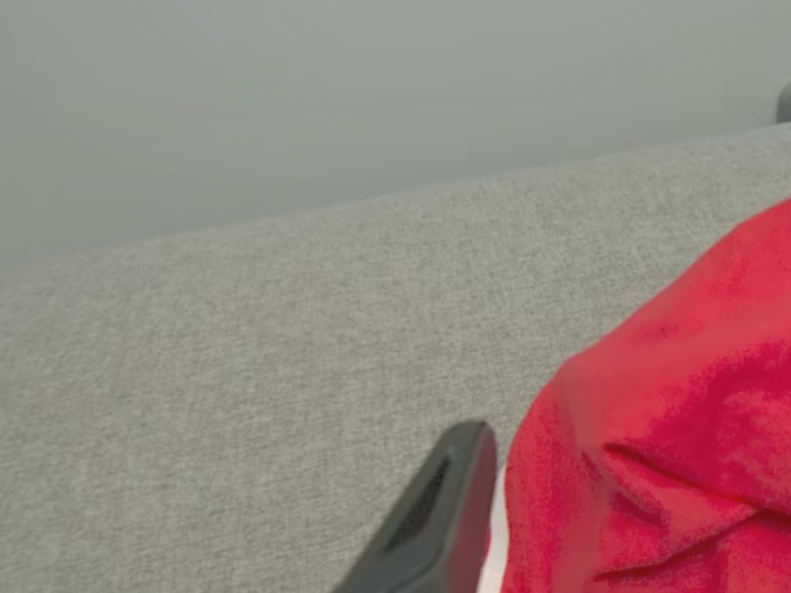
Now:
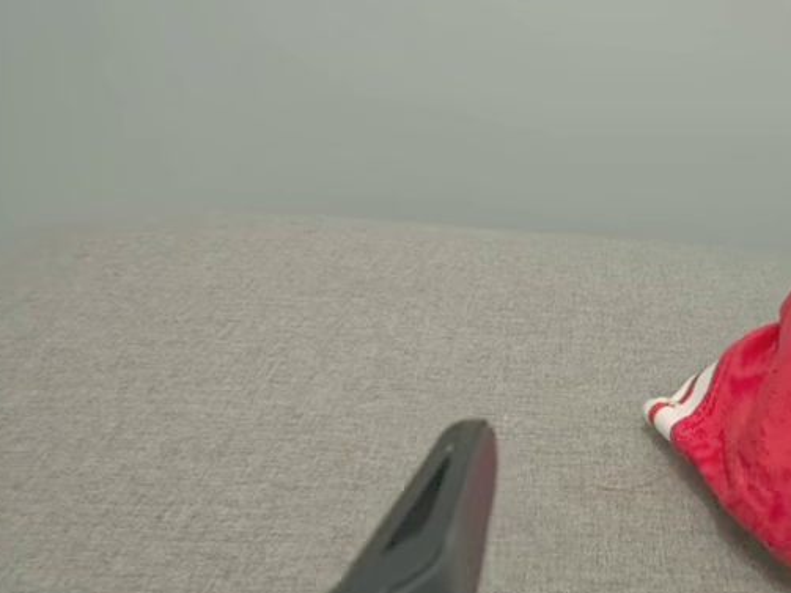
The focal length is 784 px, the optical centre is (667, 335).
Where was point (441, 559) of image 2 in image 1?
on the gripper
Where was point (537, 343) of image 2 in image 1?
[289, 460]
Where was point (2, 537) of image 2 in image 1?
out of view
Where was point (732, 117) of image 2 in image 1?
out of view
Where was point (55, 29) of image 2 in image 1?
out of view
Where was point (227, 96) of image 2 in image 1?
out of view
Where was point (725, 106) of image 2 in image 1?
out of view
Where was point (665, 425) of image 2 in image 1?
out of view
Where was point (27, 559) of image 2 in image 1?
out of view
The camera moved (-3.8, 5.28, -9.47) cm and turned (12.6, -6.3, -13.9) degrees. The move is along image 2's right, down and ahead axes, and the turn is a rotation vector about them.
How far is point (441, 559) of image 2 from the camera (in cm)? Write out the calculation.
Same point in image 1: it moves with the camera, so can't triangulate
Depth by eye ~ 8.0 cm
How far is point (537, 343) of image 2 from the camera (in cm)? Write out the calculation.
Same point in image 1: (289, 460)
Lens distortion: small
Without the rotation = (289, 460) rotated by (-12.6, 6.3, 13.9) degrees = (336, 547)
Parallax in y = 547 - 343 = 204 px
Pixels from centre = 547 - 335 = 212 px
Depth = (focal length * move down - pixels from centre * move ahead) / parallax = (784 * 5.28 - 212 * (-9.47)) / 204 = (4139.52 - (-2007.64)) / 204 = 6147.16 / 204 = 30.1 cm
